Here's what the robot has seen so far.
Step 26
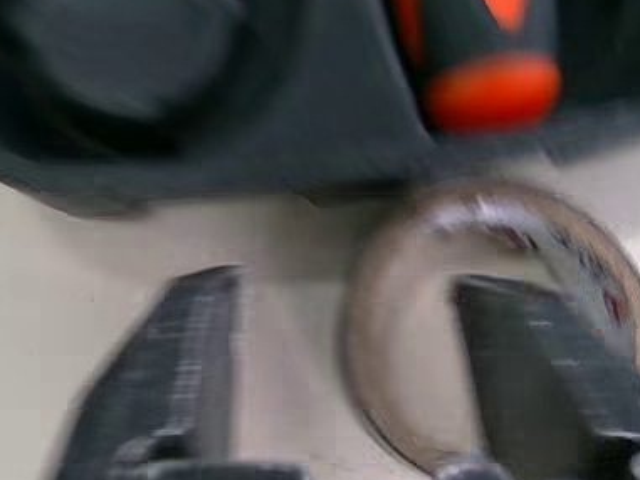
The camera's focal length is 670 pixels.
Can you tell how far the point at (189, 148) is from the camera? 4.0 inches
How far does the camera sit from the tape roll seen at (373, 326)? 4.4 inches
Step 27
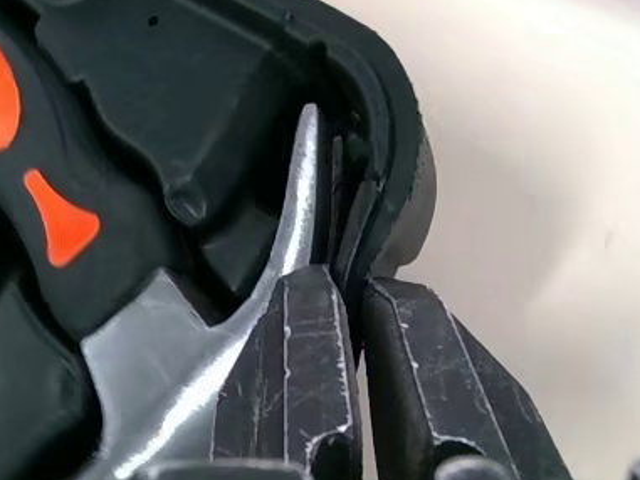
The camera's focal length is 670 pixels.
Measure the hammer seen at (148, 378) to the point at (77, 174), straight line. 1.7 inches
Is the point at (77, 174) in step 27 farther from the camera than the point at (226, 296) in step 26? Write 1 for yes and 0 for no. 1
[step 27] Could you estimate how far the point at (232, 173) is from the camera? 4.8 inches
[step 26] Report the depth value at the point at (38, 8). 4.4 inches
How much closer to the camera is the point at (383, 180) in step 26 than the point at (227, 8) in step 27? 0.9 inches
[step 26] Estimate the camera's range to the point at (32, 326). 4.5 inches
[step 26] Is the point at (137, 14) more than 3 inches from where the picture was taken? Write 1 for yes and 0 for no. 1
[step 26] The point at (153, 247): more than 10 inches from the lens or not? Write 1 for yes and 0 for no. 0
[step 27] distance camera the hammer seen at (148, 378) 4.5 inches
